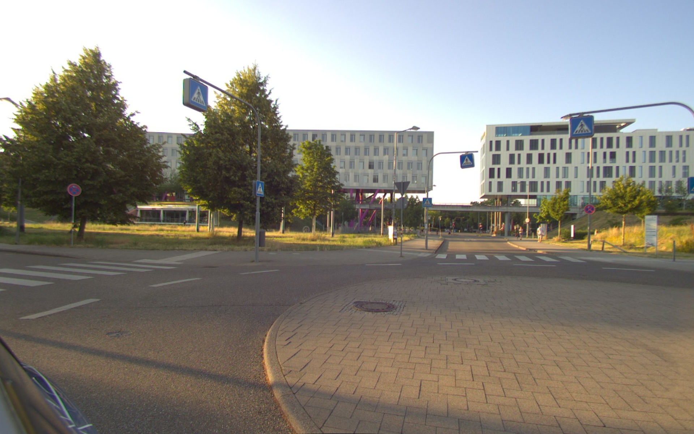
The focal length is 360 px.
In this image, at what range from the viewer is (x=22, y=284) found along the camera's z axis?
29.0ft

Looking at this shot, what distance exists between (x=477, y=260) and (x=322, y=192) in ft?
50.8

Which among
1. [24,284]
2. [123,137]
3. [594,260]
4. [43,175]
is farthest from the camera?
[123,137]

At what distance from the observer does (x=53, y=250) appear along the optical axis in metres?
17.5

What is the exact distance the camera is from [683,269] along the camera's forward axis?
1249cm

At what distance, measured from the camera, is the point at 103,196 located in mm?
20996

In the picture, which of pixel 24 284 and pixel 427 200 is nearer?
pixel 24 284

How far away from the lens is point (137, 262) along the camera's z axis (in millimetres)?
14413

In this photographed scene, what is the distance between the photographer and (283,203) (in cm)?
2075

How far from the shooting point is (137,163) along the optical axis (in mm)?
20804

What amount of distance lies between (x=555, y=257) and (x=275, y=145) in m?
17.0

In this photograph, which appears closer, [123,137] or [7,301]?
[7,301]

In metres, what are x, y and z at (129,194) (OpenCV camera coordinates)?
(-12.05, -1.16, 20.54)

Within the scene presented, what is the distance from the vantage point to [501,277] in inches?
407

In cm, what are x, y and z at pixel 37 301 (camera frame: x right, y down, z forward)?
(-595, 162, 707)

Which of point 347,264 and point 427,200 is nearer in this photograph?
point 347,264

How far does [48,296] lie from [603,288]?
12.3 metres

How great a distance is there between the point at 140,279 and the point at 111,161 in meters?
14.1

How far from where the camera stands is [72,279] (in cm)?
945

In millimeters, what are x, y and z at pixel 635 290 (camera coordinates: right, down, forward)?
(6674, 1645, 8175)

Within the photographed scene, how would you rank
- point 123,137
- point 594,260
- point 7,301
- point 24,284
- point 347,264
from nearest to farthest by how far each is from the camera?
1. point 7,301
2. point 24,284
3. point 347,264
4. point 594,260
5. point 123,137

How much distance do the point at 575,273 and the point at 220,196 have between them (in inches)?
695

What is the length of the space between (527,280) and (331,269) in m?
5.91
